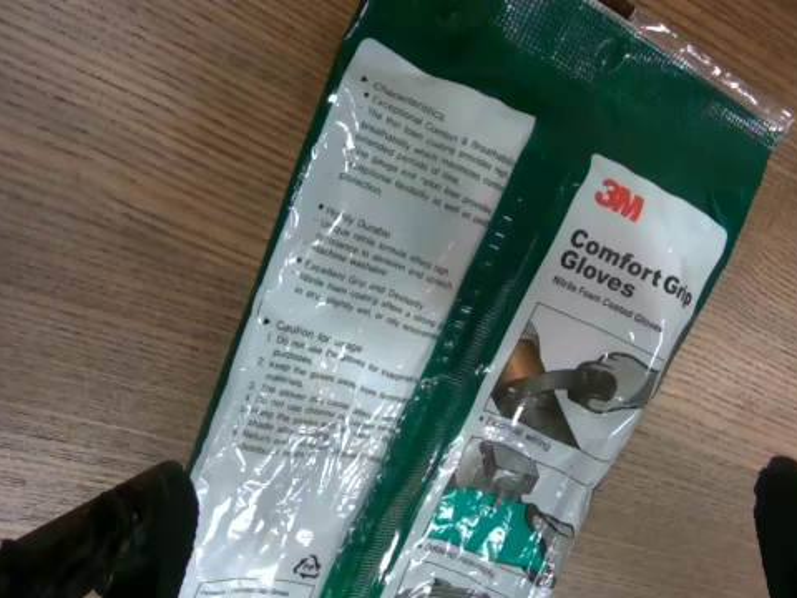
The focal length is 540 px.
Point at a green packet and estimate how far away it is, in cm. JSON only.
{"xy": [538, 147], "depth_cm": 15.2}
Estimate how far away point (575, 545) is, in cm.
20.3
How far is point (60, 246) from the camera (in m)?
0.14
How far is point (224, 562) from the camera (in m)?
0.15
